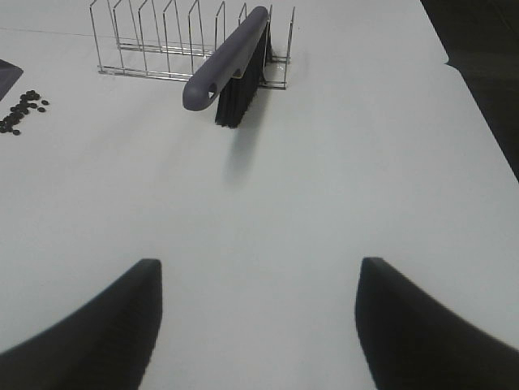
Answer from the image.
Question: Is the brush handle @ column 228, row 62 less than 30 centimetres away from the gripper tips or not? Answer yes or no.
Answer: no

